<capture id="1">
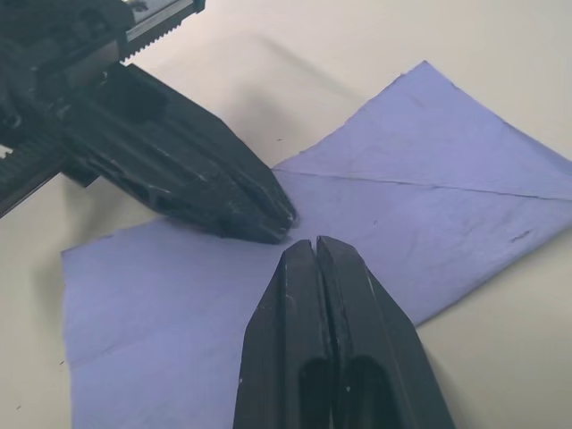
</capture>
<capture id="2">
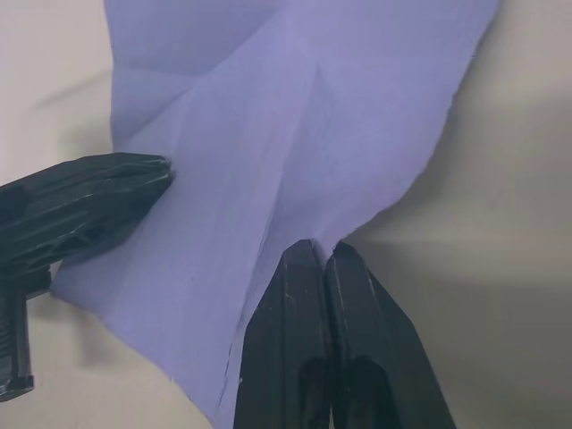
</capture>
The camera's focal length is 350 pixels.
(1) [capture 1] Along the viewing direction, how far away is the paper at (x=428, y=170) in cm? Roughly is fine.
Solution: I'd say 11 cm.
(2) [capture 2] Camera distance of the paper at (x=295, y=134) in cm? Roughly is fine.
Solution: Close to 11 cm.
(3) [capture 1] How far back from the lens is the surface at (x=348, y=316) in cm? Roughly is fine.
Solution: I'd estimate 6 cm.
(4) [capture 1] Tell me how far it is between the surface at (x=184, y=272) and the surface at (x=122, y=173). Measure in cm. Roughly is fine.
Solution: roughly 3 cm
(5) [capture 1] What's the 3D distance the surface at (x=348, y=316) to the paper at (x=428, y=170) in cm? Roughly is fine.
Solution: I get 7 cm.
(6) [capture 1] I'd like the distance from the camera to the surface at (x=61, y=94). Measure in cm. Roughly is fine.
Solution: I'd say 9 cm.
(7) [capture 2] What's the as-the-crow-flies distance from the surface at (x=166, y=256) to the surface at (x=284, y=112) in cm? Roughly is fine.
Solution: About 7 cm apart.
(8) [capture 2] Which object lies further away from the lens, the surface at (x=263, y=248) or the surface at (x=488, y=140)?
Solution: The surface at (x=263, y=248) lies farther out.
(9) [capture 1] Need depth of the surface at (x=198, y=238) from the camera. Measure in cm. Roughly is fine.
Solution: The depth is 11 cm.
